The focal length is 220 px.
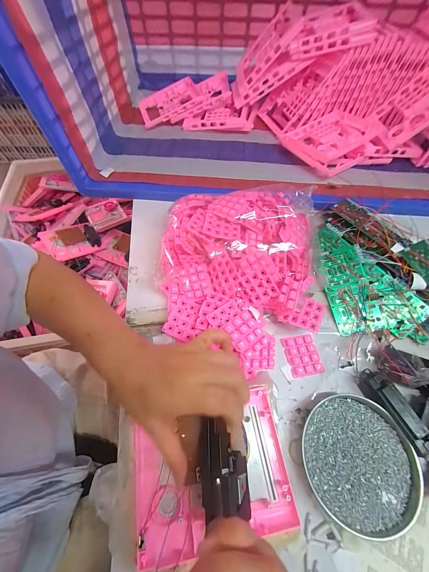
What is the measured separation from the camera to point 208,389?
0.640 ft

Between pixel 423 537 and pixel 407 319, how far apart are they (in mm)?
265

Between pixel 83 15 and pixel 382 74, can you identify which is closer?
pixel 83 15

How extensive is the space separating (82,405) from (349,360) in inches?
16.56

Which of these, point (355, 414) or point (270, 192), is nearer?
point (355, 414)

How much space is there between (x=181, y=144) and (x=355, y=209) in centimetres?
43.8

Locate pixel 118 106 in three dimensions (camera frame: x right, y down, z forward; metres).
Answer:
(-0.256, -0.477, 0.592)

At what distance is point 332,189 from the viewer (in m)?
0.49

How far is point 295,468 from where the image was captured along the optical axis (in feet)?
0.92

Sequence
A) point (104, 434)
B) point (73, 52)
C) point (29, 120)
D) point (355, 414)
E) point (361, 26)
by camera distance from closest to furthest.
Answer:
point (355, 414)
point (104, 434)
point (73, 52)
point (361, 26)
point (29, 120)

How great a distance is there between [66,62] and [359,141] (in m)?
0.59

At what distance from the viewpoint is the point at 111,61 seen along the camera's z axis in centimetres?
54.8

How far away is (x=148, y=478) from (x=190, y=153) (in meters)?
0.62

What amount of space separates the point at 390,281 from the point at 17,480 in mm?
527

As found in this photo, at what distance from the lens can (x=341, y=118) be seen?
1.788 feet

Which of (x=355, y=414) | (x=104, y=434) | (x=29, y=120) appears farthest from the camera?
(x=29, y=120)

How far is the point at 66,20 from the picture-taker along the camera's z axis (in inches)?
14.95

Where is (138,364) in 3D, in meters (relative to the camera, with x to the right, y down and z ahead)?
(-0.077, 0.079, 0.226)

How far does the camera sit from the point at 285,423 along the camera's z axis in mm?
303

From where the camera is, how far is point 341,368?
0.34 meters

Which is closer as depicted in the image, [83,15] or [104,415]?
[104,415]

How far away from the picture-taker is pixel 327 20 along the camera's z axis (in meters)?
0.50

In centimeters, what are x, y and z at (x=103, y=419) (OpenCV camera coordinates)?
(-17.2, 20.8, 34.5)
